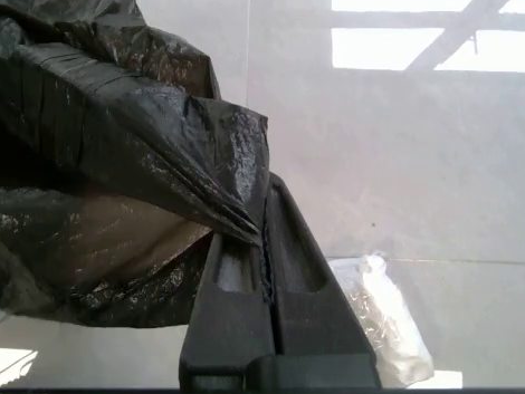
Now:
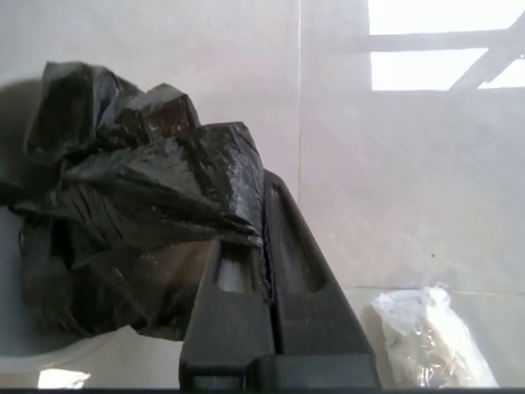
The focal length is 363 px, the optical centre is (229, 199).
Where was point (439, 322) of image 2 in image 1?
[374, 288]
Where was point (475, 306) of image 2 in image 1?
[410, 272]
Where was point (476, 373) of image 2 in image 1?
[404, 334]
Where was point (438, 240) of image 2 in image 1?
[378, 209]
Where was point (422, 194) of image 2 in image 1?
[365, 164]
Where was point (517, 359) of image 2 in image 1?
[444, 321]
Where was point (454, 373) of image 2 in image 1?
[385, 335]
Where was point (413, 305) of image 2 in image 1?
[352, 272]
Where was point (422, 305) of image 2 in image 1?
[360, 272]
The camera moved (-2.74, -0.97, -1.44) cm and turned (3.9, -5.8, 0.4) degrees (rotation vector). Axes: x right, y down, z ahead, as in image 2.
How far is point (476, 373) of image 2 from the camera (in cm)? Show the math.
In image 1: (404, 334)
Lens distortion: small
With the camera's turn undone = (404, 334) rotated by (-3.9, 5.8, -0.4) degrees = (459, 370)
Disparity in x = 459 - 476 = -17 px
Pixels from centre = 459 - 229 = 230 px
Depth = (focal length · move right - pixels from centre · move ahead) / disparity = (363 · (-2.74) - 230 · (-1.44)) / (-17) = (-994.62 - (-331.2)) / (-17) = -663.42 / (-17) = 39.0 cm
